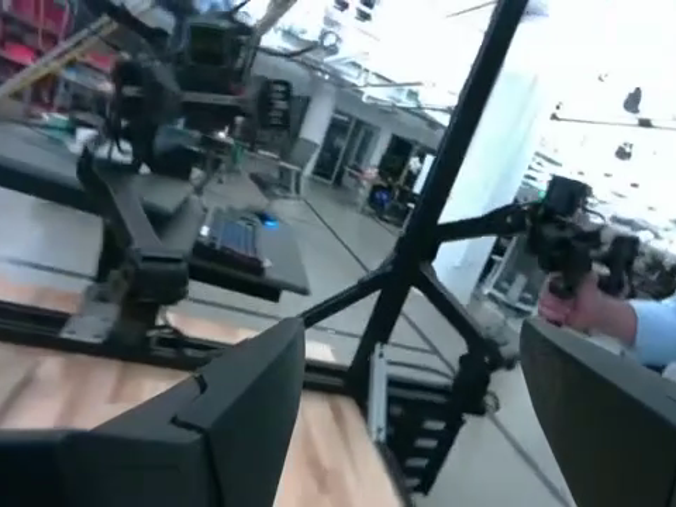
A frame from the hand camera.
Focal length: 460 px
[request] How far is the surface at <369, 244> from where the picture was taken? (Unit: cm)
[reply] 404 centimetres
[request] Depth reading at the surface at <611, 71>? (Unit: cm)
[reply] 377 centimetres
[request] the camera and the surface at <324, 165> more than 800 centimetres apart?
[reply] no
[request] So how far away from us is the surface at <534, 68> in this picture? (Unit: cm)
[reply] 382 centimetres
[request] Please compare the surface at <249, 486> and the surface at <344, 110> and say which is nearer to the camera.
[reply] the surface at <249, 486>
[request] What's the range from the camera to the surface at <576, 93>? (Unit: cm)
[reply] 400 centimetres
